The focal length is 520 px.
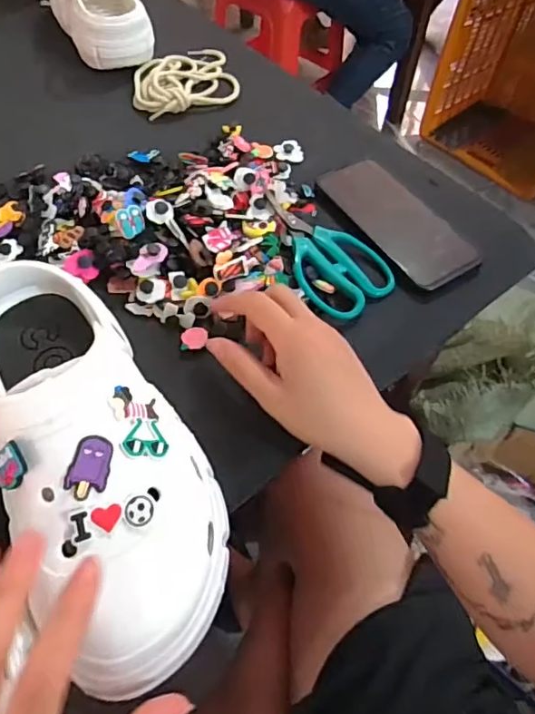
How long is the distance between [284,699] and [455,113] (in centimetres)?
180.0

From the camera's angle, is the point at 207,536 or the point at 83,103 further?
the point at 83,103

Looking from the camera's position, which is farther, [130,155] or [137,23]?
[137,23]

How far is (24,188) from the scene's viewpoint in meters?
0.49

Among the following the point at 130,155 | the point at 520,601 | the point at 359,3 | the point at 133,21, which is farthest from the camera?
the point at 359,3

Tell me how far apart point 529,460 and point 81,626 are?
2.567 ft

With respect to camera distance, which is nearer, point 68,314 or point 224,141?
point 68,314

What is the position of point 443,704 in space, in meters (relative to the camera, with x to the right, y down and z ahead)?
(0.158, 0.305, 0.528)

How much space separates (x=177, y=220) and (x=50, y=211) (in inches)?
5.21

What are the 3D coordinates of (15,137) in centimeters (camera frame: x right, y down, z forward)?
(-28.0, -24.6, 54.2)

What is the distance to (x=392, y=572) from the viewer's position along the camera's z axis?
0.56m

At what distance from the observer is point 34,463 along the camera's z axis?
261 mm

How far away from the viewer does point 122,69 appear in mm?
605

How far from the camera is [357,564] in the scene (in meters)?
0.57

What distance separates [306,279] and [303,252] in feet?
0.09

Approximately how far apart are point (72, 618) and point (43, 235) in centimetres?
33.7

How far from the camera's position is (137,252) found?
0.42 meters

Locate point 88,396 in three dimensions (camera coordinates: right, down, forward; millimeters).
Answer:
(-92, 17, 270)

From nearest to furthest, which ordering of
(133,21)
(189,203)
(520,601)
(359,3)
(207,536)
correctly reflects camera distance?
(207,536), (520,601), (189,203), (133,21), (359,3)

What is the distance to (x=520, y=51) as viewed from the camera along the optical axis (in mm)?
1699

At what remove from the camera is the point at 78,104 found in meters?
0.58

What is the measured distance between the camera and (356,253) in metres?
0.45

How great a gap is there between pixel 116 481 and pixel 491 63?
2.07 m
